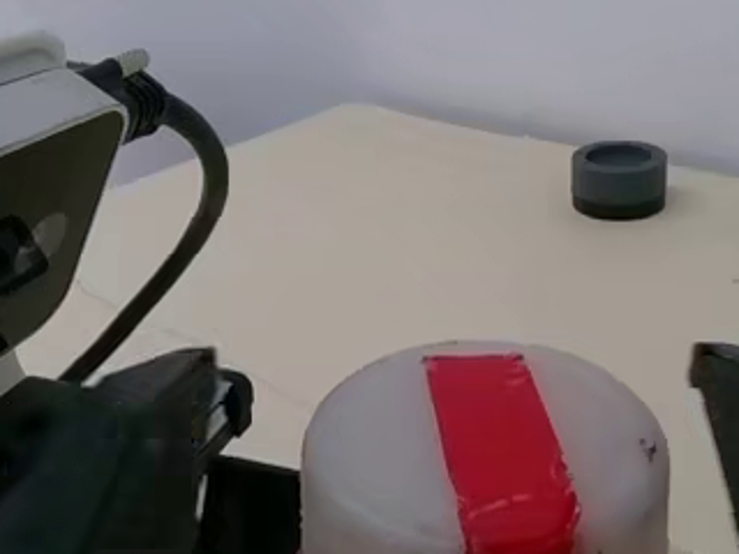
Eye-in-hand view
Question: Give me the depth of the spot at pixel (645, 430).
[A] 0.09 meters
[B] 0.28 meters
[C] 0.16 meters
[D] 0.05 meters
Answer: [A]

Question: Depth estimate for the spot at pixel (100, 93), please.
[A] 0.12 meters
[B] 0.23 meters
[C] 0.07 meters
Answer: [A]

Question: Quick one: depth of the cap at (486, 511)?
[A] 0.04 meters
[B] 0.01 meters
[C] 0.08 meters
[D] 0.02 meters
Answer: [C]

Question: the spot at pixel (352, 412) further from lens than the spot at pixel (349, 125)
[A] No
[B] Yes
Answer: [A]

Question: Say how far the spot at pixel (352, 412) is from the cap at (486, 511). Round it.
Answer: 0.02 meters

